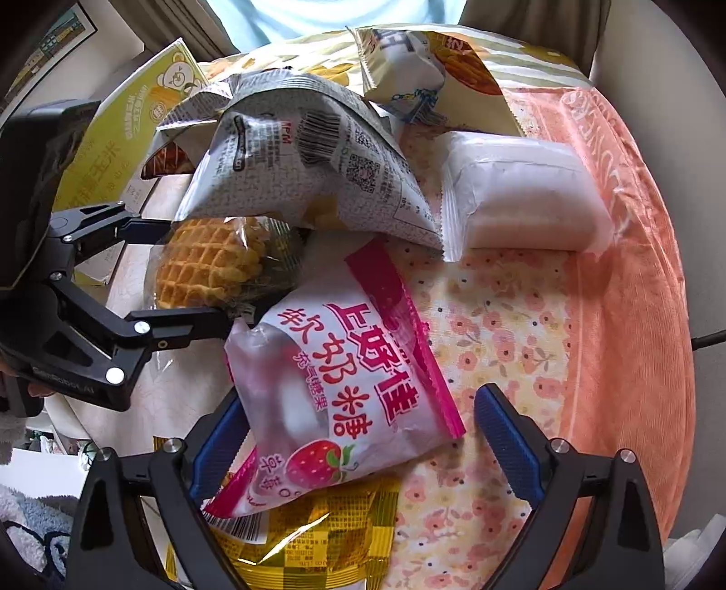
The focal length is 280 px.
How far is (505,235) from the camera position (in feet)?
0.369

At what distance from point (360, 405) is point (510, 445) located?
0.053 meters

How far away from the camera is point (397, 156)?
12.5cm

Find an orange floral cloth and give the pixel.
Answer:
(626, 318)

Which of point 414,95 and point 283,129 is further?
point 414,95

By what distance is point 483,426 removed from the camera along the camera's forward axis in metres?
0.098

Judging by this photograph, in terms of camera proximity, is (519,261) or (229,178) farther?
(519,261)

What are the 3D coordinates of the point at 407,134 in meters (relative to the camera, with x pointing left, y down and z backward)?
(-0.031, -0.122, -0.164)

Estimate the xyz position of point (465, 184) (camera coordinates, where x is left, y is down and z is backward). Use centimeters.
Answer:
(-4.7, -5.8, -11.3)

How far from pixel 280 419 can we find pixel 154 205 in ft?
0.874

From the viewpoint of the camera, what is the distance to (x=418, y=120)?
16.3 cm

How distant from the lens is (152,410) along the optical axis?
139mm

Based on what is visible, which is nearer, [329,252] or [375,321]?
[375,321]

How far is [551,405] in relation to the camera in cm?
10.0

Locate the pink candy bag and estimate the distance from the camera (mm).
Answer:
[345, 400], 88 mm

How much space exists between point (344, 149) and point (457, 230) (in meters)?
0.062

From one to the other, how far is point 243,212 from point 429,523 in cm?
15.2

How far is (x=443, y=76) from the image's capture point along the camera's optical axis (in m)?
0.119

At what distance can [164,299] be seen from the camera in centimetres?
12.6
